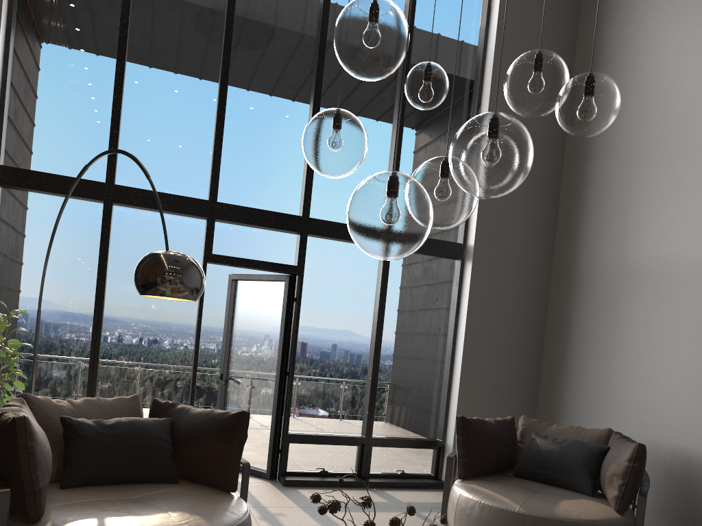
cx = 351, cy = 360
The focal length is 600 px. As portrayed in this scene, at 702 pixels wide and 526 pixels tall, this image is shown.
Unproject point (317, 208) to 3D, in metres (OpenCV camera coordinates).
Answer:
(-0.32, -1.46, 5.77)

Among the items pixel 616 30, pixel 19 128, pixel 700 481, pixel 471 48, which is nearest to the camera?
pixel 700 481

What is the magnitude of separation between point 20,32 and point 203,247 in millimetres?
2198

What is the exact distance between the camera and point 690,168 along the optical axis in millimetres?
4804

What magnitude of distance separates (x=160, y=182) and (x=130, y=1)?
148cm

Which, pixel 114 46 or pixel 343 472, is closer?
pixel 114 46

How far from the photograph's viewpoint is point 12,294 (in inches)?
195

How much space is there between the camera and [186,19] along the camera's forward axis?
17.3ft

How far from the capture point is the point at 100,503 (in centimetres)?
313

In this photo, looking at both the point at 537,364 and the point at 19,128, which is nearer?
the point at 19,128

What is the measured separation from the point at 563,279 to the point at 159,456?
4423mm

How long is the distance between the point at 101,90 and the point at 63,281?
1.66m

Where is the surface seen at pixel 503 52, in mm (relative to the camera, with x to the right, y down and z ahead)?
(1530, -3094, 6018)

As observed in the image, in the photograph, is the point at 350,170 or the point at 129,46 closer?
the point at 350,170

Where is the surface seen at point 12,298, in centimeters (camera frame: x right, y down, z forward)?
(-280, -52, 496)

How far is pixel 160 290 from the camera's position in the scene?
2656 millimetres

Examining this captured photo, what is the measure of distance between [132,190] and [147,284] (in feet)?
9.41

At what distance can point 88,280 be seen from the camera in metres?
5.14

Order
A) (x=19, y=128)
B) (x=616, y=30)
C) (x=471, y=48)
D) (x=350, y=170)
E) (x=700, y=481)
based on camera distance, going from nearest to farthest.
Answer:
(x=350, y=170)
(x=700, y=481)
(x=19, y=128)
(x=616, y=30)
(x=471, y=48)

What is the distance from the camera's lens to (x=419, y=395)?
245 inches

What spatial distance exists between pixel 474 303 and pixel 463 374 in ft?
2.42

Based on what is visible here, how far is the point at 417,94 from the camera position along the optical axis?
7.25ft

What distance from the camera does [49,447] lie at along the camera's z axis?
3.02m
